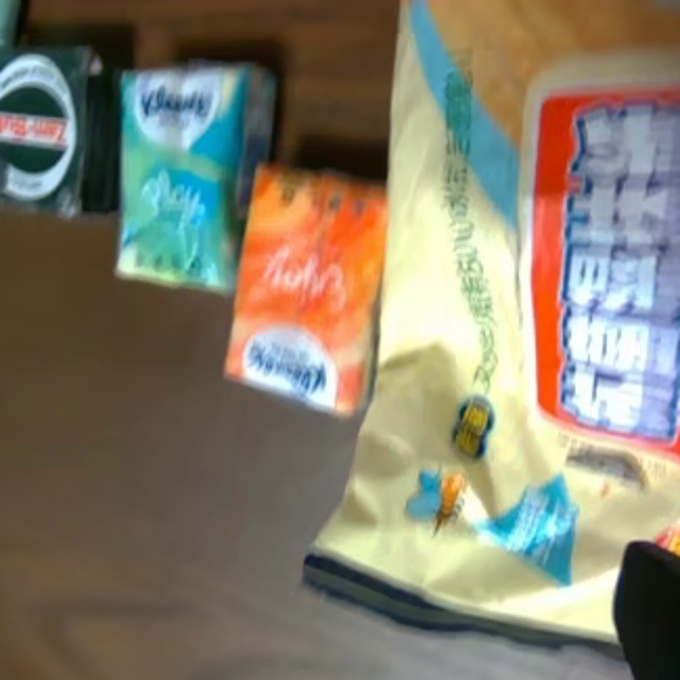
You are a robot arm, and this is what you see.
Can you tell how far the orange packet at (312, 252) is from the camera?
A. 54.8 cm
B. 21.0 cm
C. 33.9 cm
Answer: B
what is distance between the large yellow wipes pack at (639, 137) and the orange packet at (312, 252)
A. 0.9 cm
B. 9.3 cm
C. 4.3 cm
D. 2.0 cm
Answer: B
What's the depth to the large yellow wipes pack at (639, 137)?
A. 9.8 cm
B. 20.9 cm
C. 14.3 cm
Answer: C
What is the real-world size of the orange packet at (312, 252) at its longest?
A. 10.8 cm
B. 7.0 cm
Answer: B
